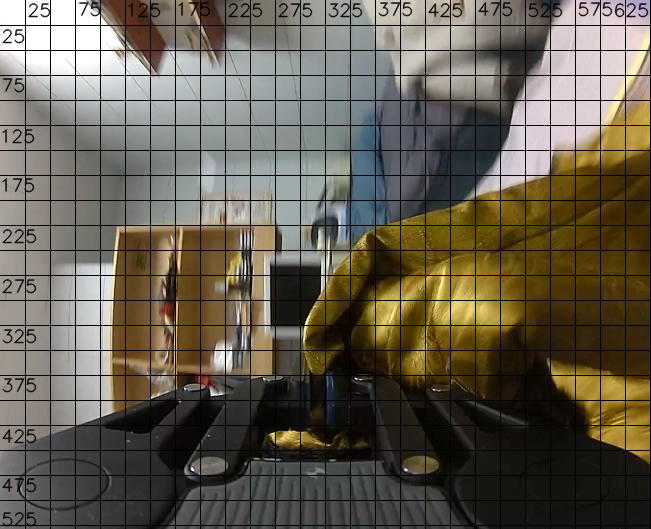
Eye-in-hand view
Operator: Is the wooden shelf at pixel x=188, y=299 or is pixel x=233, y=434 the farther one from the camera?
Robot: the wooden shelf at pixel x=188, y=299
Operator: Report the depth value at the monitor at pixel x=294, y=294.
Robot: about 5.0 feet
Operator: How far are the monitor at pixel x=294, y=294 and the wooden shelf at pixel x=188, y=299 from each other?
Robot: about 1.8 feet
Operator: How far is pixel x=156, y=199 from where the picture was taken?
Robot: about 8.7 feet
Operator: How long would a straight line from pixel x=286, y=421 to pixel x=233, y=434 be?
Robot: about 0.1 feet
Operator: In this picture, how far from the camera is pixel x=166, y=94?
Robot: about 5.7 feet
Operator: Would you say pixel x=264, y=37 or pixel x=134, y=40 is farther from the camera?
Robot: pixel x=264, y=37
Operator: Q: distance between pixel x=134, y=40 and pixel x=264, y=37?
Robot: about 1.9 feet
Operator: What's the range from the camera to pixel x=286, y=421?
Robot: about 0.3 feet
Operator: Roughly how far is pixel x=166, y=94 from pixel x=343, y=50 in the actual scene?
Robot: about 3.3 feet
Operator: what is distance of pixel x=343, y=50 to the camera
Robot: about 4.8 feet
